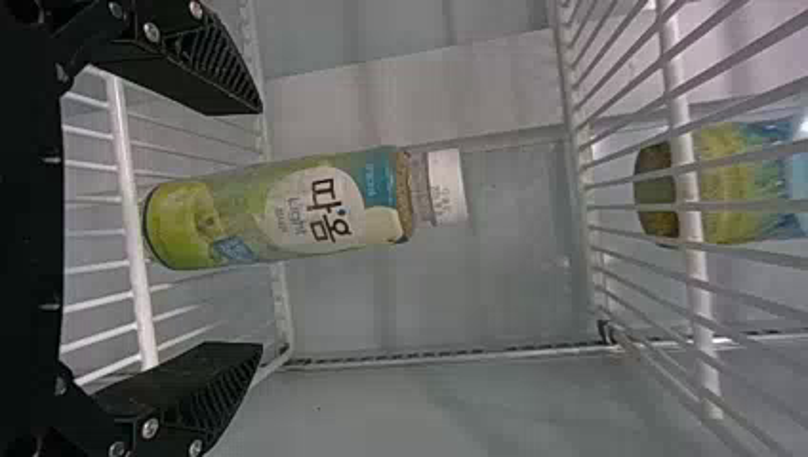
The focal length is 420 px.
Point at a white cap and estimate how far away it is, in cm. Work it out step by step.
Position in the image: (446, 191)
Edges: (441, 150), (451, 222)
Size in pixels = √((451 − 441)² + (222 − 150)²) = 73 px
Physical size ≈ 3.7 cm
Depth = focal length × physical size / size in pixels = 420 × 3.7 / 73 = 21.3 cm
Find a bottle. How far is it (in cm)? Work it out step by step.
Position in the image: (321, 204)
Edges: (143, 229), (462, 185)
Size in pixels = √((462 − 143)² + (229 − 185)²) = 322 px
Physical size ≈ 17.8 cm
Depth = focal length × physical size / size in pixels = 420 × 17.8 / 322 = 23.2 cm
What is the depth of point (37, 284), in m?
0.080
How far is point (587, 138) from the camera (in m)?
0.344
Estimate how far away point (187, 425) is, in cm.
12.1
